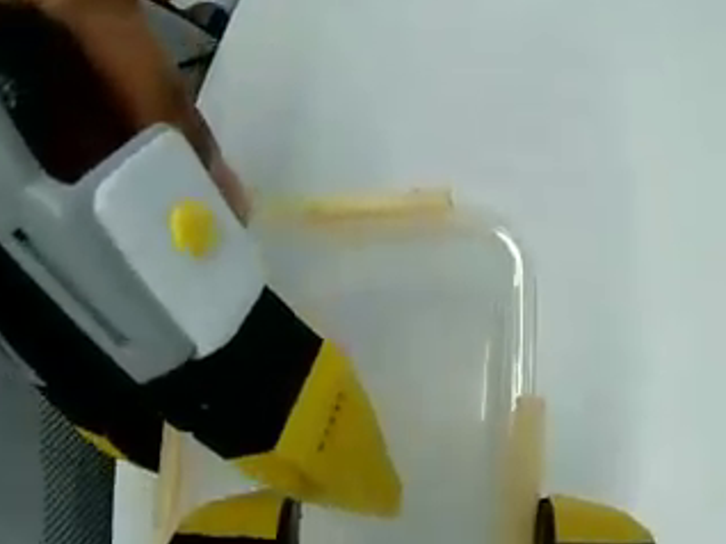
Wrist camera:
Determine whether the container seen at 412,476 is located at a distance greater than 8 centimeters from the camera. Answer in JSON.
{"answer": true}
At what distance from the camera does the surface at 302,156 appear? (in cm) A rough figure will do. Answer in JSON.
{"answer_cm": 26}
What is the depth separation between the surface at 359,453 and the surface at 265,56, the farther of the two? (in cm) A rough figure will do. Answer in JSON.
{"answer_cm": 21}
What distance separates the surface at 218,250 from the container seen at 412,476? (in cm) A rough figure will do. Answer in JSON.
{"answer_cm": 15}
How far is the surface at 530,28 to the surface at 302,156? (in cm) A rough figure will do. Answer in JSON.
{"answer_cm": 15}
